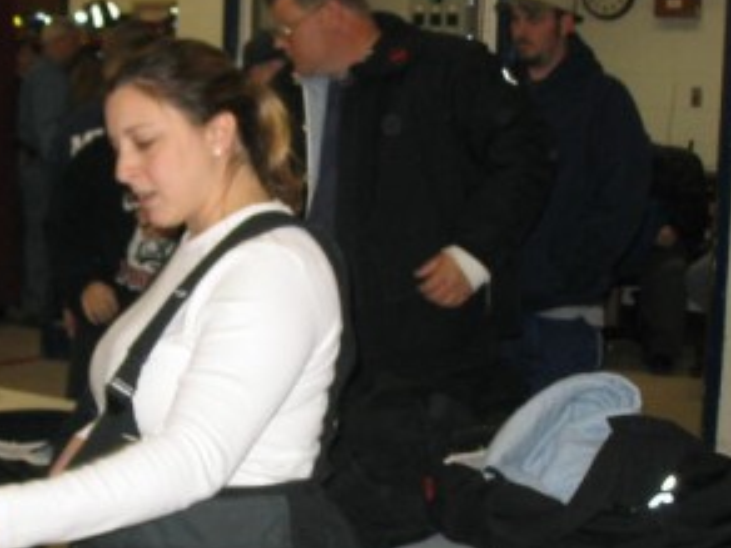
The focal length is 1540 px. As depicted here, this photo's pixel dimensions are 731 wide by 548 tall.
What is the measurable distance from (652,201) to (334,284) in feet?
11.5

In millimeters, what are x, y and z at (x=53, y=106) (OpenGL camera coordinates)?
(-1836, 991, -9012)

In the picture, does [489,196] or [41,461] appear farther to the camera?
[489,196]

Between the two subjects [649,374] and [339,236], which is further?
[649,374]

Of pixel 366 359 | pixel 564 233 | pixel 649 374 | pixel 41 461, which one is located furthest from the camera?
pixel 649 374

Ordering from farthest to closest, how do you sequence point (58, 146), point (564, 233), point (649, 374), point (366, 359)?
1. point (649, 374)
2. point (58, 146)
3. point (564, 233)
4. point (366, 359)

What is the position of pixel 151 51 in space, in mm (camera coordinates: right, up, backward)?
(-287, 299, -2064)

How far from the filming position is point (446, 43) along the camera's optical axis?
381cm

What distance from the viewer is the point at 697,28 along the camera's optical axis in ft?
33.5

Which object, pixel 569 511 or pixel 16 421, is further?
pixel 16 421

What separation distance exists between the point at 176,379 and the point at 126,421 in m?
0.10

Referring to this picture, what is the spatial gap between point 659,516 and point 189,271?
2.84ft

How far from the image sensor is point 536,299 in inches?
179

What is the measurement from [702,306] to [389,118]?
4932 mm

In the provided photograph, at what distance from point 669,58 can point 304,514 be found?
8.67 meters

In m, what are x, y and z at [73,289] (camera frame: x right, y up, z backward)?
(-0.80, -0.04, -4.16)

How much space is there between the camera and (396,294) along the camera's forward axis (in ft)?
12.1

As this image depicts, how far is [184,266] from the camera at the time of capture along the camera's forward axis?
80.0 inches

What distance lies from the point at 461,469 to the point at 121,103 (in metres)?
0.94

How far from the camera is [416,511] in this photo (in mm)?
2629

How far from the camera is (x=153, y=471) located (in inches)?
69.5

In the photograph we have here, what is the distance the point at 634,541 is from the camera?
2361 mm

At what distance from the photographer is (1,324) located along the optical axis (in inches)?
373
